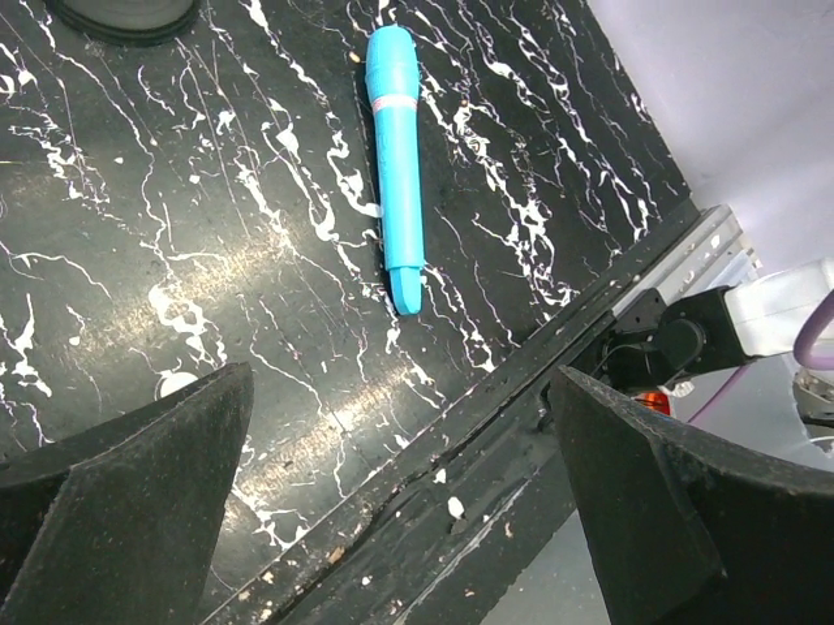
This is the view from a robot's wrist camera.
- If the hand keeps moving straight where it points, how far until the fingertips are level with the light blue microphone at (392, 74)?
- approximately 12.9 inches
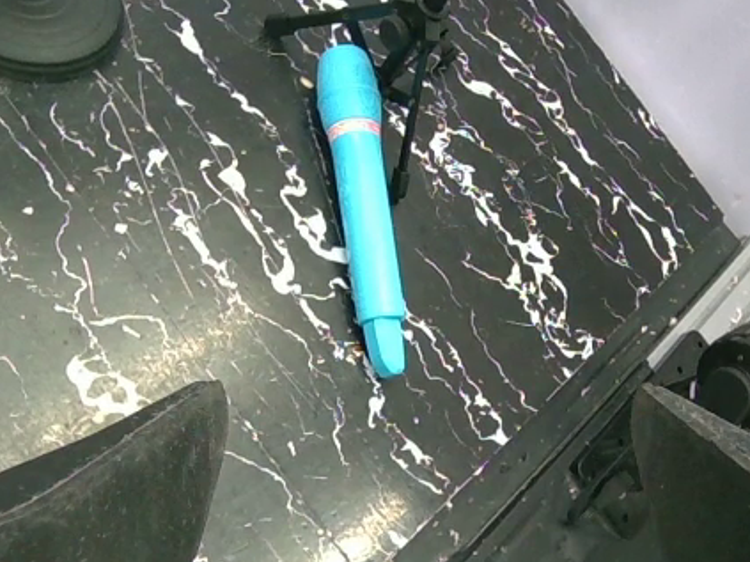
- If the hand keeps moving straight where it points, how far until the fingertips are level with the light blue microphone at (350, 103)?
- approximately 13.2 inches
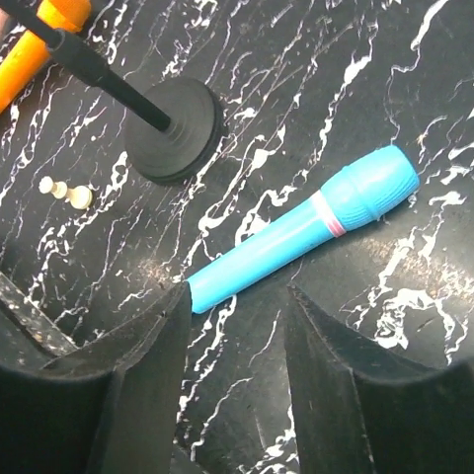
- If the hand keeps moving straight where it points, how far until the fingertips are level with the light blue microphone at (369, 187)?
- approximately 4.7 inches
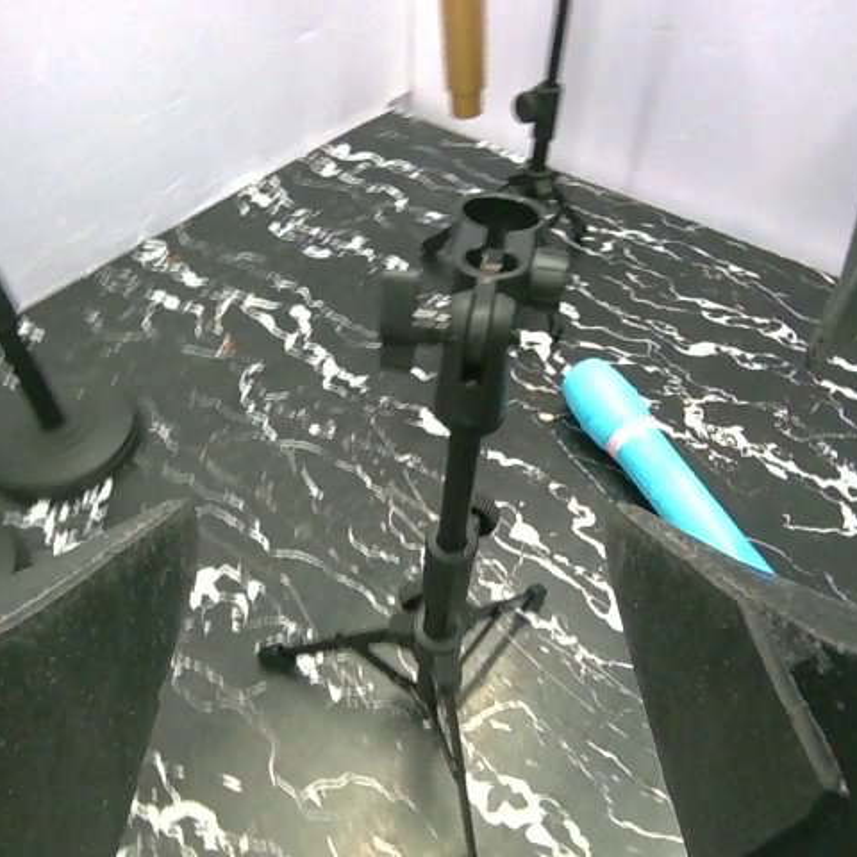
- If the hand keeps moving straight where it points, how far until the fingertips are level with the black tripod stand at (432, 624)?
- approximately 1.7 inches
